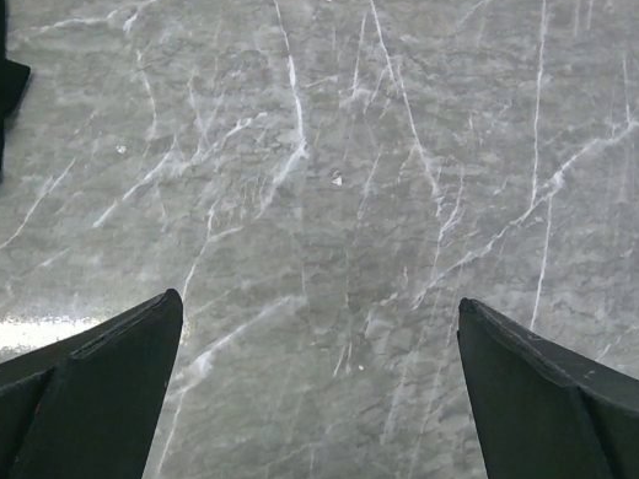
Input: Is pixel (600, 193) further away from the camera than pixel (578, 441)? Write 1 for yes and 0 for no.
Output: 1
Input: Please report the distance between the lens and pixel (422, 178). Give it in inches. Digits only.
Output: 17.4
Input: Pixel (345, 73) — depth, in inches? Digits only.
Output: 17.9
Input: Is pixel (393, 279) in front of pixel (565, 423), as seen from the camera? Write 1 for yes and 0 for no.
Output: 0
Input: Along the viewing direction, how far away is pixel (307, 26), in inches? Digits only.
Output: 18.2
